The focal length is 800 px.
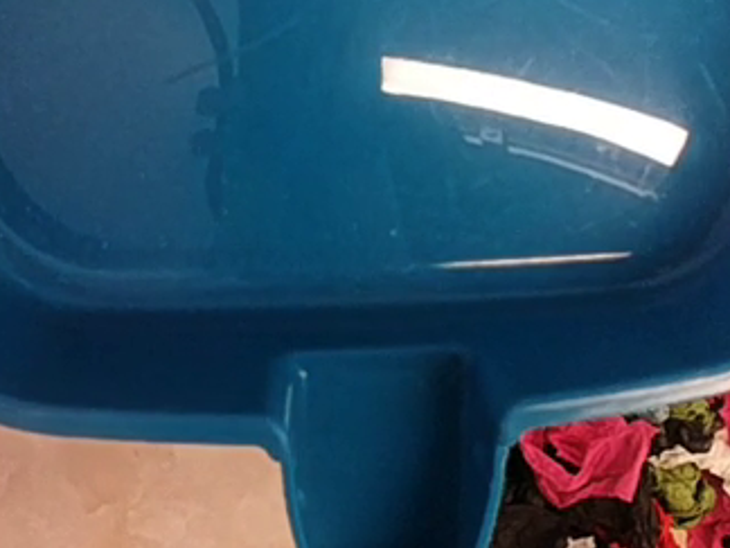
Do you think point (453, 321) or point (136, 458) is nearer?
point (453, 321)

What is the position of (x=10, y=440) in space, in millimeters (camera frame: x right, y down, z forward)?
(-133, 64, 276)

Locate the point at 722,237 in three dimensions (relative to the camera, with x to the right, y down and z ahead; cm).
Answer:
(4.2, -0.4, 8.8)

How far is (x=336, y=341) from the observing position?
76 mm

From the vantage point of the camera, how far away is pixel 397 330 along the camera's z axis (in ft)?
0.26

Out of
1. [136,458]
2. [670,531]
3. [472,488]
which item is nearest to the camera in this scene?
[472,488]

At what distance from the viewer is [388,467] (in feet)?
0.24

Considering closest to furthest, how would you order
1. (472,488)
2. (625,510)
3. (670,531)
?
1. (472,488)
2. (625,510)
3. (670,531)

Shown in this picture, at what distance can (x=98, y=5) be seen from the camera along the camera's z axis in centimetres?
8.1

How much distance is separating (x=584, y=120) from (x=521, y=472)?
0.26 metres

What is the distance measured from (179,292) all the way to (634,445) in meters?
0.25

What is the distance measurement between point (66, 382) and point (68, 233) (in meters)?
0.02

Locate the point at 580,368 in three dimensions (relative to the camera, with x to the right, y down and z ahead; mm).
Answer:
(20, 9, 71)

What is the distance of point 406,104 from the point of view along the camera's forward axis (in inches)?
3.38

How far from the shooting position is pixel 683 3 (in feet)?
0.28

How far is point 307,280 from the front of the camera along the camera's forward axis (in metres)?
0.09

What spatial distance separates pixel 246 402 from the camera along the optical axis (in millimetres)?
66

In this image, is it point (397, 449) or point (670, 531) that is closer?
point (397, 449)

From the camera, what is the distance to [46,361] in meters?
0.07

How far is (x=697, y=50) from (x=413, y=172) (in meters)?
0.04

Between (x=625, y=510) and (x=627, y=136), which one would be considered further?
(x=625, y=510)

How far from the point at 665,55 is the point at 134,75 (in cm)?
6.1

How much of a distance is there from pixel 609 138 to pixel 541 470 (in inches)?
9.66
